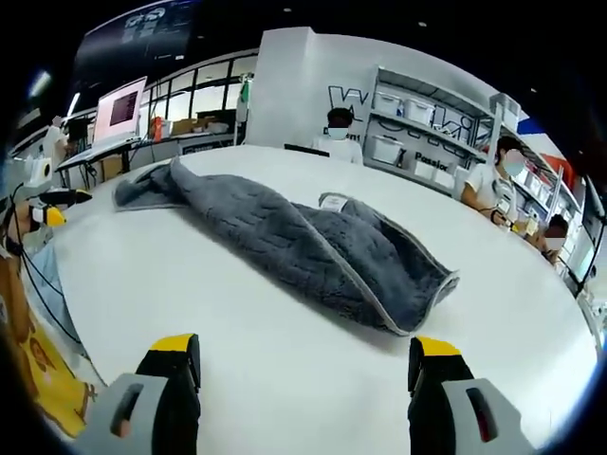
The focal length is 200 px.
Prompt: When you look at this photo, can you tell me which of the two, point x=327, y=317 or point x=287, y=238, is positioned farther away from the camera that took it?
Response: Point x=287, y=238 is the more distant one.

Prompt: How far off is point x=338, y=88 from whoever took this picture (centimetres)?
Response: It's about 254 centimetres away.

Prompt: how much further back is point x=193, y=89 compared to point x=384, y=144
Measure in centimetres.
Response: Estimated 94 centimetres.

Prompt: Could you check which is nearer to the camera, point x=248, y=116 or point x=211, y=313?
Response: Point x=211, y=313 is nearer.

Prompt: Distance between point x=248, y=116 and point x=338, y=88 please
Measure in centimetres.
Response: Roughly 160 centimetres.

